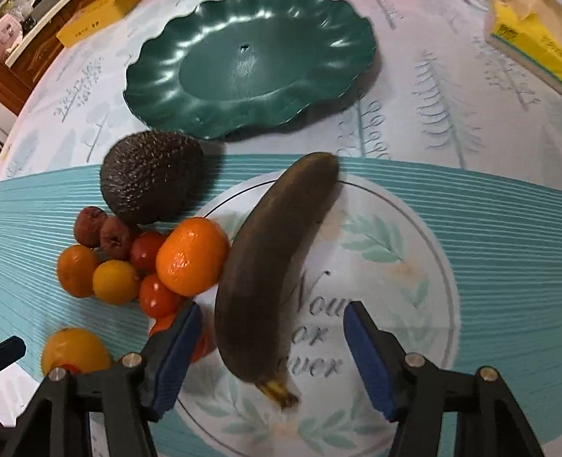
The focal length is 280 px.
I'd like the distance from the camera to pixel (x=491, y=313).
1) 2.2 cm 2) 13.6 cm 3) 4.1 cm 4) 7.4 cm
2) 13.6 cm
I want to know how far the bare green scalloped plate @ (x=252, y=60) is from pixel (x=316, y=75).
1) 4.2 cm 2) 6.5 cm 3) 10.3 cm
2) 6.5 cm
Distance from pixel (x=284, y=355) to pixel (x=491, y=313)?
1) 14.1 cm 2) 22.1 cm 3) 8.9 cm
1) 14.1 cm
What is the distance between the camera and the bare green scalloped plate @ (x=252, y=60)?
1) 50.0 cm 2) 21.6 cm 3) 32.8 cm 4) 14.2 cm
2) 21.6 cm
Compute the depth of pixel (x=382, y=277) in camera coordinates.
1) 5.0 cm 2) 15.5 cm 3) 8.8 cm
2) 15.5 cm
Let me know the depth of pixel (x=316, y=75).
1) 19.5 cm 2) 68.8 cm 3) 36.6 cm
1) 19.5 cm
